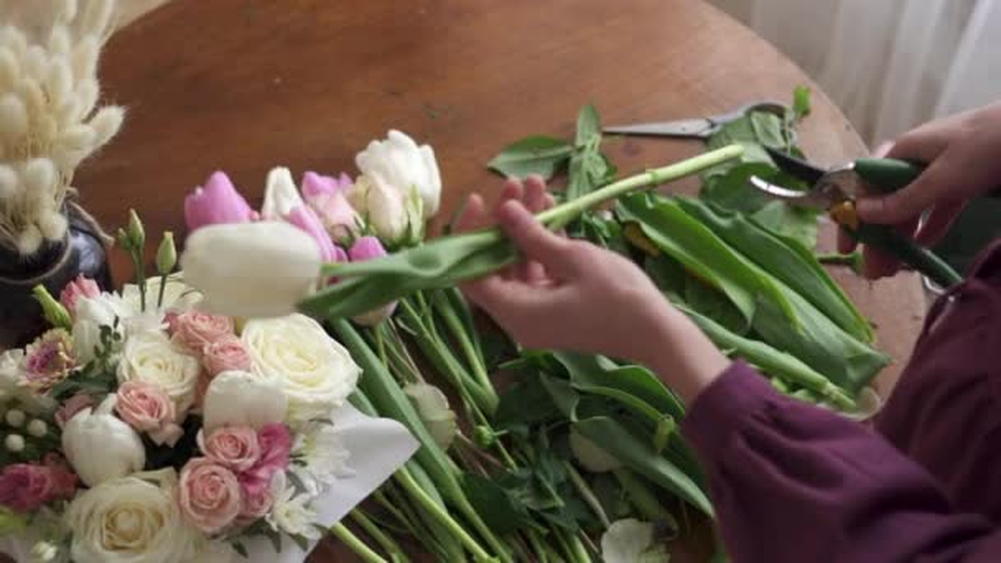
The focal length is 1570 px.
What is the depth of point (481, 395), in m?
1.037
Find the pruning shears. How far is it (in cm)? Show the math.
Position in the image: (843, 198)
Edges: (766, 147), (962, 279)
Size in the image = √((962 - 766)² + (279 - 147)²) = 236 px
Actual size ≈ 15.4 cm
Distance = focal length · actual size / size in the image = 1570 · 15.4 / 236 = 102.4 cm
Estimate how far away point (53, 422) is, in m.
0.920
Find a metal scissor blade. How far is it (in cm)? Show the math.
Position in the image: (667, 129)
Edges: (603, 130), (715, 127)
Size in the image = √((715 - 603)² + (130 - 127)²) = 112 px
Actual size ≈ 8.6 cm
Distance = focal length · actual size / size in the image = 1570 · 8.6 / 112 = 120.6 cm
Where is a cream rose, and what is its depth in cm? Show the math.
Position in the image: (302, 364)
Edges: (254, 320), (343, 402)
Size in the image = √((343 - 254)² + (402 - 320)²) = 121 px
Actual size ≈ 7.3 cm
Distance = focal length · actual size / size in the image = 1570 · 7.3 / 121 = 94.7 cm
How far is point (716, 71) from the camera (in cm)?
126.6
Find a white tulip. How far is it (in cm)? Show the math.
Position in the image: (251, 267)
Edges: (181, 265), (318, 269)
Size in the image = √((318 - 181)² + (269 - 265)²) = 137 px
Actual size ≈ 6.8 cm
Distance = focal length · actual size / size in the image = 1570 · 6.8 / 137 = 77.9 cm
